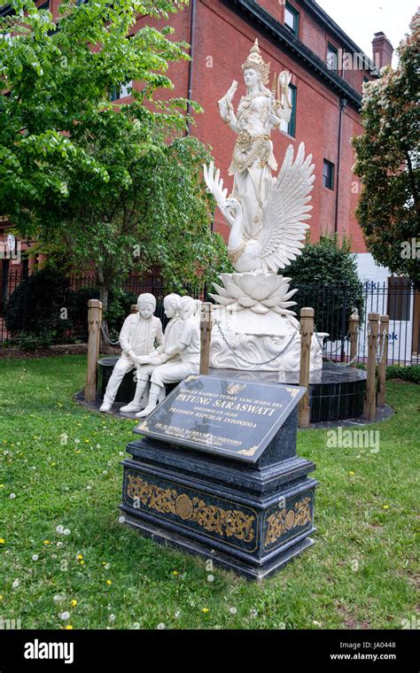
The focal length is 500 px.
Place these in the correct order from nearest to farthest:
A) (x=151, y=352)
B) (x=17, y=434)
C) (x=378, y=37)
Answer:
(x=17, y=434) < (x=151, y=352) < (x=378, y=37)

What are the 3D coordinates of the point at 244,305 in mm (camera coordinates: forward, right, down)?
(9344, 637, -571)

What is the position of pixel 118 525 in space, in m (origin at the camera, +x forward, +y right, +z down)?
(4.05, -0.74, 1.53)

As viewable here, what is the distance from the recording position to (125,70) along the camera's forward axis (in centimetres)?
1119

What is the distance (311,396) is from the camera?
773 cm

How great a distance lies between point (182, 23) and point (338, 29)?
1240 cm

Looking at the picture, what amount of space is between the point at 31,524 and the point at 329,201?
2452 cm

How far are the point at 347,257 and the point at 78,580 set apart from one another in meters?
16.3

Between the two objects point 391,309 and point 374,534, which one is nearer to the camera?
point 374,534

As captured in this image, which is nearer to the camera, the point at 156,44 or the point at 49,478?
the point at 49,478

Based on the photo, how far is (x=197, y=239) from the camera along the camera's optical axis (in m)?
14.6

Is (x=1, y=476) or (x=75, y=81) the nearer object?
(x=1, y=476)

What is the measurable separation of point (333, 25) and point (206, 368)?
24.5 m

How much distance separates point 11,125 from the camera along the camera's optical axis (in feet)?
33.5

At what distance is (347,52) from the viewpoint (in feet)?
89.2

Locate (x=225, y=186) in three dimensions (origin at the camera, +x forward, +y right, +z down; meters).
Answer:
(19.30, 0.60, -5.80)

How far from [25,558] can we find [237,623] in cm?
159

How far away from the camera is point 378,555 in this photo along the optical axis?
3.68 m

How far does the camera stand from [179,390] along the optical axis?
443 centimetres

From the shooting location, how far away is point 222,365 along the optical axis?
8.62 metres

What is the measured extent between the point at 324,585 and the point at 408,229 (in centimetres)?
1244

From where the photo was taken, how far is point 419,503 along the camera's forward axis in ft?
15.3

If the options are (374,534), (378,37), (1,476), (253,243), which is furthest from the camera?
(378,37)
